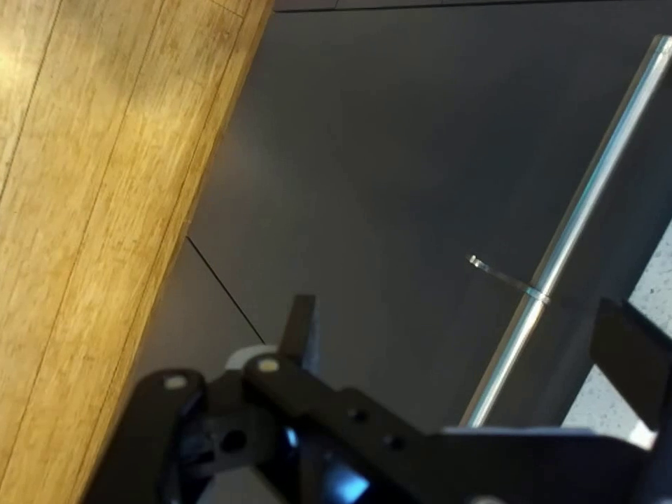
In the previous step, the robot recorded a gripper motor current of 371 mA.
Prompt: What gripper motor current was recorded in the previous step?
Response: The recorded gripper motor current was 371 mA.

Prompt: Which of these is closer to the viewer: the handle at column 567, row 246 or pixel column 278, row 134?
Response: The handle at column 567, row 246

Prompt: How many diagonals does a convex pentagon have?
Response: A convex pentagon has five diagonals.

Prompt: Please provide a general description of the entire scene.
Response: A light wooden surface occupies the left side of the view, beside dark grey panels separated by thin seams. A shiny metal bar runs diagonally across the right side, with a thin strip looped around it, and a pale speckled surface is visible at the right edge. Black parts of the gripper appear along the bottom of the photo.

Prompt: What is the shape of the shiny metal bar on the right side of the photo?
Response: Long, straight and rod-like

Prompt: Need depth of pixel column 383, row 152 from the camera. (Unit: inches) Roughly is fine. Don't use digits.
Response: Twenty-one inches

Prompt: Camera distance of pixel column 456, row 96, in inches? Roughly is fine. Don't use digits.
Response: Eighteen inches

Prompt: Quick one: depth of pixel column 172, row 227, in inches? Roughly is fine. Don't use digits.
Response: Forty-one inches

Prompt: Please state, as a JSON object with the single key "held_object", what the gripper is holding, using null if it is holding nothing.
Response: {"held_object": null}

